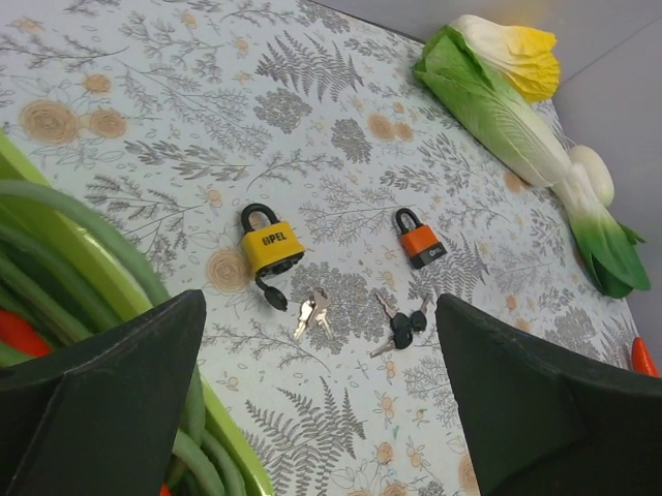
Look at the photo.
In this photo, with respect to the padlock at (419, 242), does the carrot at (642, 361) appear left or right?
right
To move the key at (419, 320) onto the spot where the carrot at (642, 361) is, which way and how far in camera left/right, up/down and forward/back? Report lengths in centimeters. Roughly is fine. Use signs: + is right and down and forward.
(40, 10, 19)
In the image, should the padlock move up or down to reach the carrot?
down
